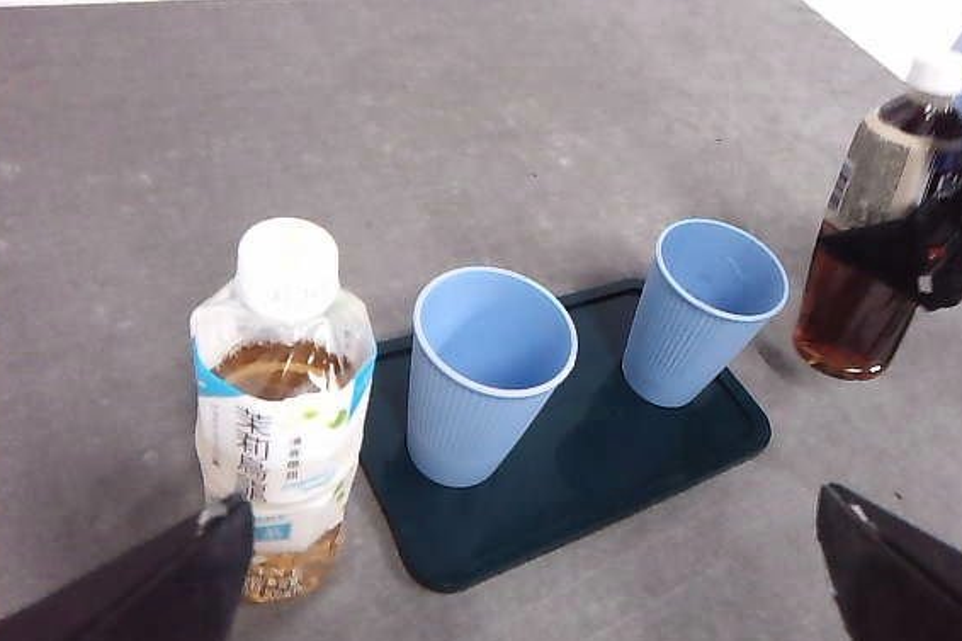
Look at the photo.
Query: whats the distance to the bottle at column 855, row 318 from the gripper fingers
Result: 44.5 cm
